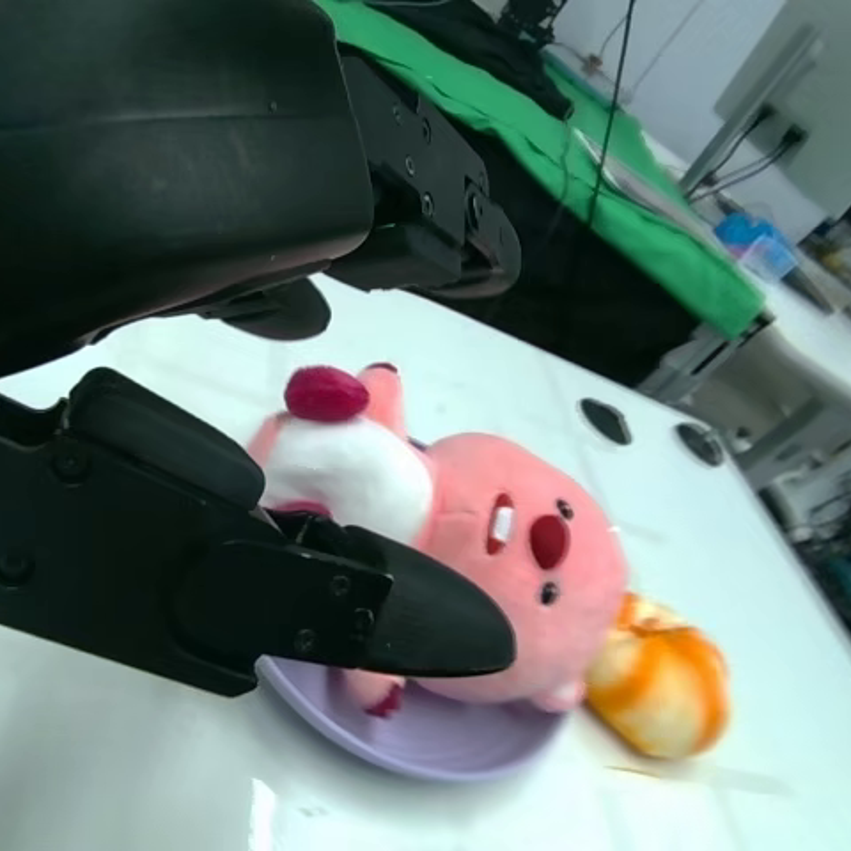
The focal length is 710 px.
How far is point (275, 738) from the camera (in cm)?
28.1
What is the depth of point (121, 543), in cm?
9.0
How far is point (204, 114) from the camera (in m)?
0.069
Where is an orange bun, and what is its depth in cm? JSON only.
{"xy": [660, 683], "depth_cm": 37.3}
